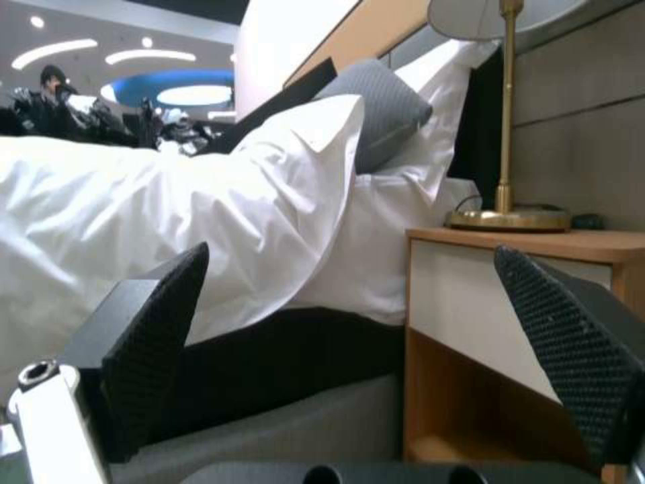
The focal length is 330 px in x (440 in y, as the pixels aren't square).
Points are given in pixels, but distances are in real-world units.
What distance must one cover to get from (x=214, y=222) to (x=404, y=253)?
370mm

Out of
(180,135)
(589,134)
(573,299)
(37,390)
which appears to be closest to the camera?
(37,390)

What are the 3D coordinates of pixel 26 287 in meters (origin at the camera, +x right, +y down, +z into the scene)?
(-0.318, 0.037, 0.346)

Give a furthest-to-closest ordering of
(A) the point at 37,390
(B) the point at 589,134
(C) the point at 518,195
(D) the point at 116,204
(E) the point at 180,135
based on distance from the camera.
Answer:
(E) the point at 180,135 → (C) the point at 518,195 → (B) the point at 589,134 → (D) the point at 116,204 → (A) the point at 37,390

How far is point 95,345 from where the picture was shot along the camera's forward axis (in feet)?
0.24

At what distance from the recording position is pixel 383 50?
110.1cm

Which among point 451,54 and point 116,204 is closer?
point 116,204

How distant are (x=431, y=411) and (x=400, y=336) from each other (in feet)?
0.41

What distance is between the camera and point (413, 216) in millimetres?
655

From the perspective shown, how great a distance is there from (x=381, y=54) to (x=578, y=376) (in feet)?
3.79

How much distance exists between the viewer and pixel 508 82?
1.969 ft

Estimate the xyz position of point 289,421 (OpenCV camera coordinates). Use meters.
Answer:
(-0.060, 0.240, 0.579)

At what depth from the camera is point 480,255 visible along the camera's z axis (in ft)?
1.63

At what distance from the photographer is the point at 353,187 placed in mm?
565

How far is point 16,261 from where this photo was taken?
13.41 inches

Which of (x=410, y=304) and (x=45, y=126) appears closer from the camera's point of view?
(x=410, y=304)

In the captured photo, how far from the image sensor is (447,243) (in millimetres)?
556

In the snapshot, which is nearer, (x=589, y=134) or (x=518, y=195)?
(x=589, y=134)

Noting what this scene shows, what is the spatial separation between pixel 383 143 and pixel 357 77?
5.07 inches

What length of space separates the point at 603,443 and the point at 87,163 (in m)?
0.48

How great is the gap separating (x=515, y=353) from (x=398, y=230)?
0.27 metres

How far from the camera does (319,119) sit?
528mm

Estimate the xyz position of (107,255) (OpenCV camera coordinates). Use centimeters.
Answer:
(-25.1, 1.3, 37.7)
